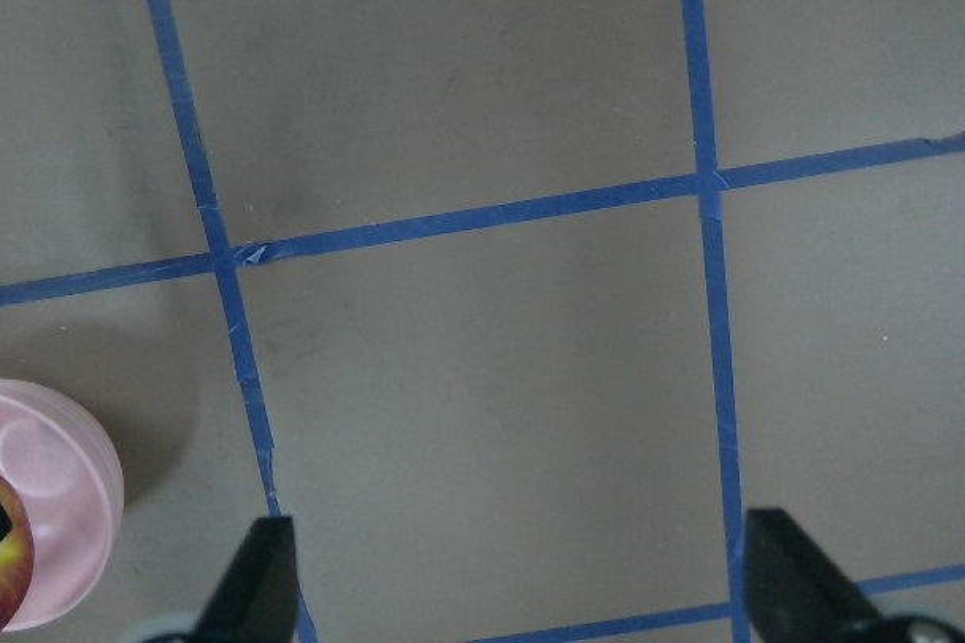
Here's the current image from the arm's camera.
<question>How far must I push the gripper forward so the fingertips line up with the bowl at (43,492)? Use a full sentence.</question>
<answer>Ignoring sideways offset, the bowl at (43,492) is ahead of the fingertips along the tool axis by 0.206 meters.</answer>
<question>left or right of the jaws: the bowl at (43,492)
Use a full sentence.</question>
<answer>To reach the bowl at (43,492), the hand has to go left.</answer>
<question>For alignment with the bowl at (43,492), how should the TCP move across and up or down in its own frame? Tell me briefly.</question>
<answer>Shift 0.227 meters left and 0.081 meters down.</answer>
